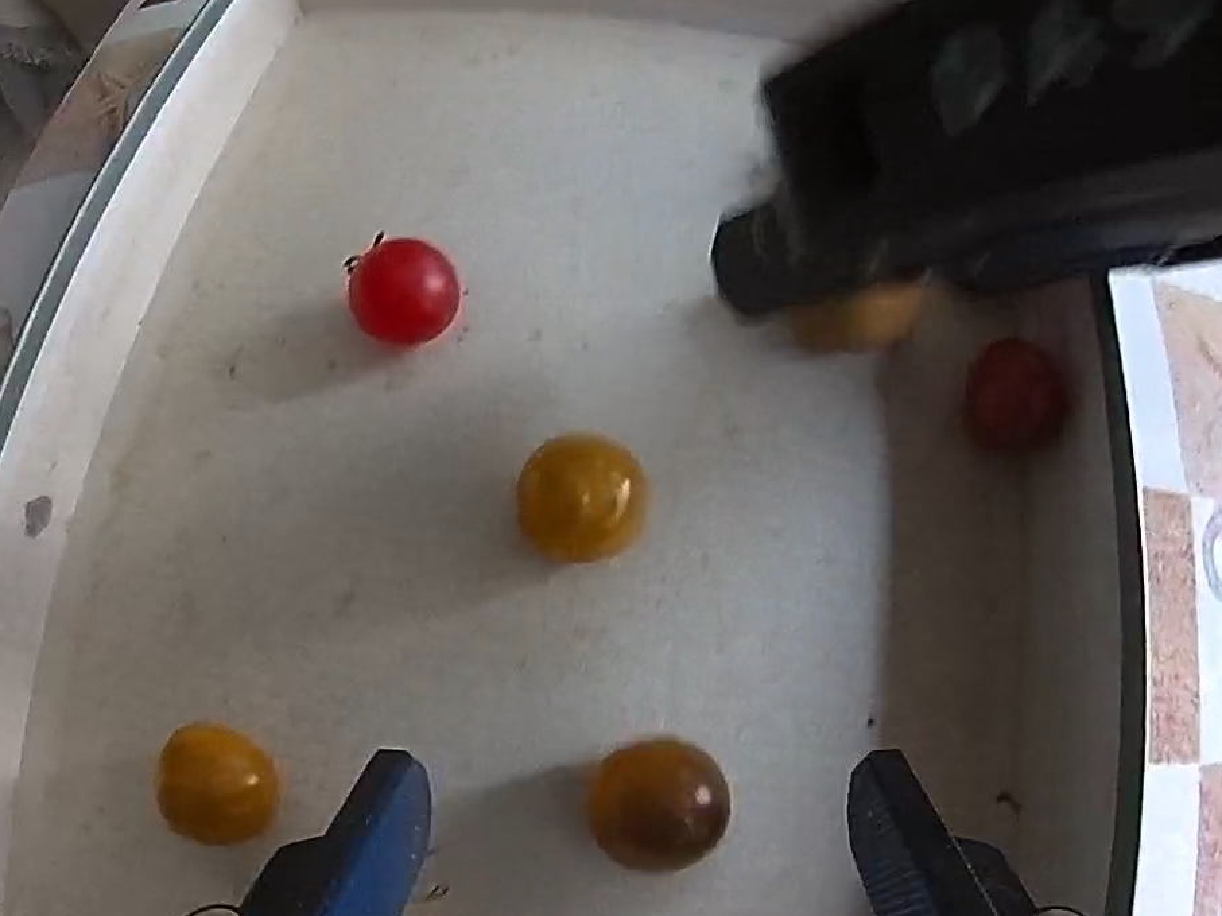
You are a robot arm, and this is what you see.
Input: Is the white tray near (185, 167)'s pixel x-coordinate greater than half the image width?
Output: no
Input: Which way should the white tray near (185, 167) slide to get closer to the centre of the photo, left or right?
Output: right
